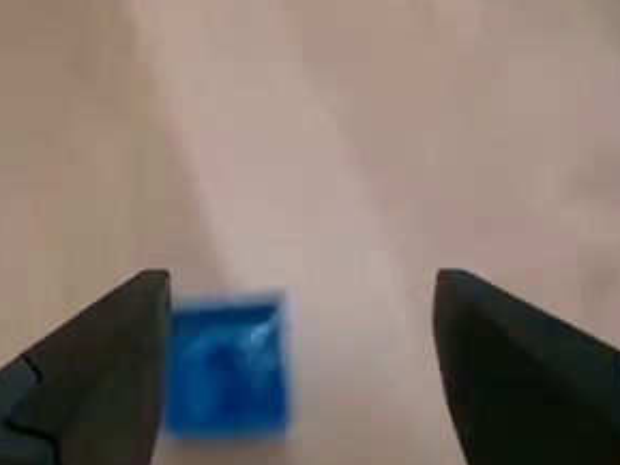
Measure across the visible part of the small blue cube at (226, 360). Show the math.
Actual span ≈ 3.5 cm
Endpoints: (226, 296), (226, 440)
Apparent span = 440 - 296 = 144 px
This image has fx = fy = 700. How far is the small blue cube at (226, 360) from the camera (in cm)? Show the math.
Distance = focal length * actual span / apparent span = 700 * 3.5 / 144 = 17.0 cm
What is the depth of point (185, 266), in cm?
20.3
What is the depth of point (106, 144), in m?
0.218
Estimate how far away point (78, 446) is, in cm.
6.5
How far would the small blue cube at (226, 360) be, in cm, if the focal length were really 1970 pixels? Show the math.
Distance = focal length * actual span / apparent span = 1970 * 3.5 / 144 = 47.9 cm
